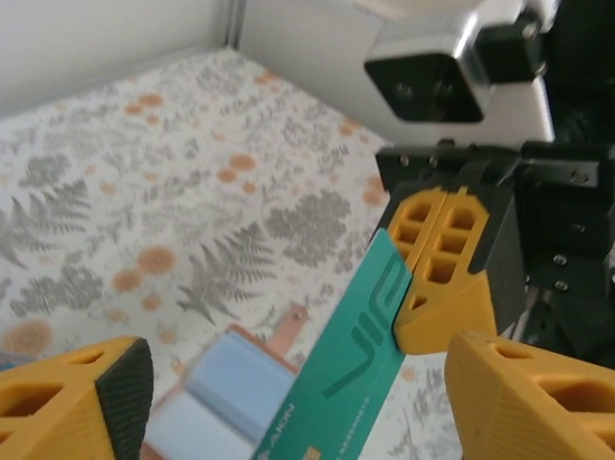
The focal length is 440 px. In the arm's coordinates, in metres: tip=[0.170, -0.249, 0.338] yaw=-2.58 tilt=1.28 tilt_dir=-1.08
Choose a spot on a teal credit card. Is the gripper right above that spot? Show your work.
Teal credit card: pixel (323, 421)
Going straight down, the gripper lands at: (264, 430)
Error right in the image: about 0.020 m
Error up in the image: about 0.007 m
Image right, in the arm's axes = (cos(yaw), sin(yaw)) = (cos(-2.58), sin(-2.58)) = (-0.846, -0.533)
Image up, in the arm's axes = (-sin(yaw), cos(yaw)) = (0.533, -0.846)
Move = error right * image right + error up * image up = 0.020 * (-0.846, -0.533) + 0.007 * (0.533, -0.846) = (-0.013, -0.017) m
New position = tip + move = (0.170, -0.249) + (-0.013, -0.017) = (0.157, -0.266) m
Length of the move = sqrt((-0.013)^2 + (-0.017)^2) = 0.021 m
Lined up (within 0.02 m)? 0.021 >= 0.02, so no
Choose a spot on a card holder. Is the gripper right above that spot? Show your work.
Card holder: pixel (219, 410)
Going straight down, the gripper lands at: (264, 430)
Error right in the image: about 0.000 m
Error up in the image: about 0.111 m
Image right, in the arm's axes = (cos(yaw), sin(yaw)) = (cos(-2.58), sin(-2.58)) = (-0.846, -0.533)
Image up, in the arm's axes = (-sin(yaw), cos(yaw)) = (0.533, -0.846)
Move = error right * image right + error up * image up = 0.000 * (-0.846, -0.533) + 0.111 * (0.533, -0.846) = (0.059, -0.094) m
New position = tip + move = (0.170, -0.249) + (0.059, -0.094) = (0.229, -0.343) m
Length of the move = sqrt(0.059^2 + (-0.094)^2) = 0.111 m
Lined up (within 0.02 m)? 0.111 >= 0.02, so no
